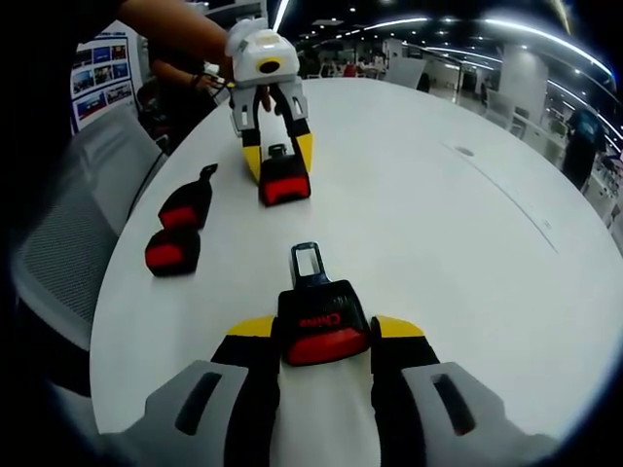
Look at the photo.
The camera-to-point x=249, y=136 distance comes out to 22 centimeters.
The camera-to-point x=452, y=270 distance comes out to 15 centimeters.
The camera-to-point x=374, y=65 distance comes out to 381 centimeters.
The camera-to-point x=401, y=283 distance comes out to 15 centimeters.
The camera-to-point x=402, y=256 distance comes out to 17 centimeters.
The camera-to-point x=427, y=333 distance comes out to 12 centimeters.
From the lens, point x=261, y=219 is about 21 centimeters away.
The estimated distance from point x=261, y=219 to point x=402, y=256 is 14 centimeters.
